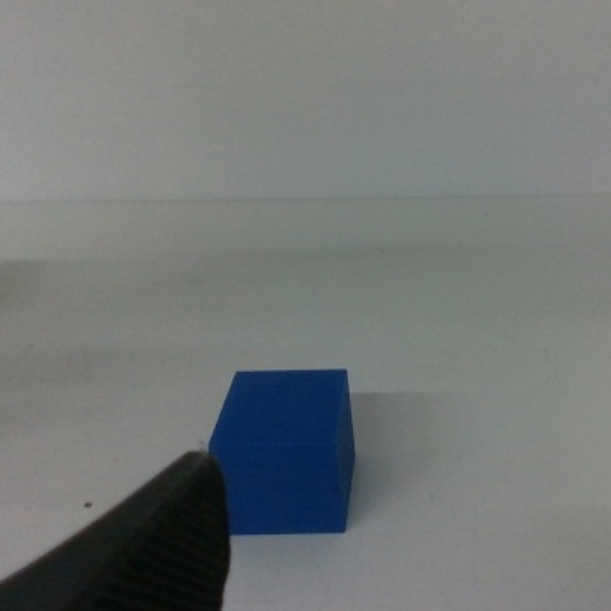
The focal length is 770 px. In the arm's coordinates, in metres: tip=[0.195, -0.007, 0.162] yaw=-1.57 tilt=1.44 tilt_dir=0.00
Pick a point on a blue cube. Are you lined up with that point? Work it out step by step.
Blue cube: pixel (287, 450)
Where the gripper would land if lowered vertically: below the picture
Gap right in the picture ≈ -0.058 m
Gap up in the picture ≈ 0.141 m
Picture right, in the arm's axes = (cos(yaw), sin(yaw)) = (cos(-1.57), sin(-1.57)) = (0.001, -1.000)
Picture up, in the arm's axes = (-sin(yaw), cos(yaw)) = (1.000, 0.001)
Move = gap right × picture right + gap up × picture up = -0.058 × (0.001, -1.000) + 0.141 × (1.000, 0.001) = (0.141, 0.058) m
Target = tip + move = (0.195, -0.007) + (0.141, 0.058) = (0.336, 0.051) m
Distance to move = √(0.141² + 0.058²) = 0.152 m
Lined up (within 0.02 m)? 0.152 ≥ 0.02, so no
